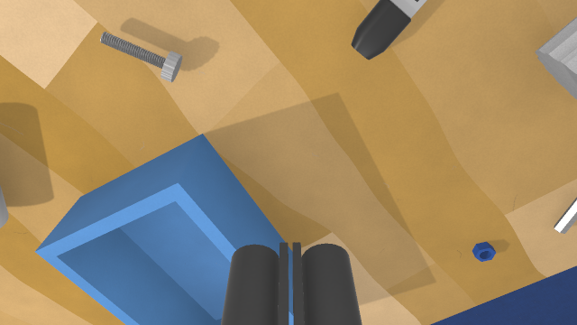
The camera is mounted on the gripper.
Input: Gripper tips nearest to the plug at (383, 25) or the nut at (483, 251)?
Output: That's the plug.
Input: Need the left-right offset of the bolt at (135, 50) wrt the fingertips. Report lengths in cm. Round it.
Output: 6cm to the left or so.
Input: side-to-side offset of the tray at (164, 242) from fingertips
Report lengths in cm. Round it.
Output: Roughly 7cm to the left.
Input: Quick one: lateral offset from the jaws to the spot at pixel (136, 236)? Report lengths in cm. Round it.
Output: Best guess: 9cm to the left.
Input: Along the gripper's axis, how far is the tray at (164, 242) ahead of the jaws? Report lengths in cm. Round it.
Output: Around 9cm forward.
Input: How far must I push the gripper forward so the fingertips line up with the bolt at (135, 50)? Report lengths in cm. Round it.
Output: 8cm in the pointing direction.
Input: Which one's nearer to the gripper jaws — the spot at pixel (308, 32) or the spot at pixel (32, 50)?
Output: Nearer: the spot at pixel (308, 32)
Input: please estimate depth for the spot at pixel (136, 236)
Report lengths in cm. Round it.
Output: 21cm from the camera.
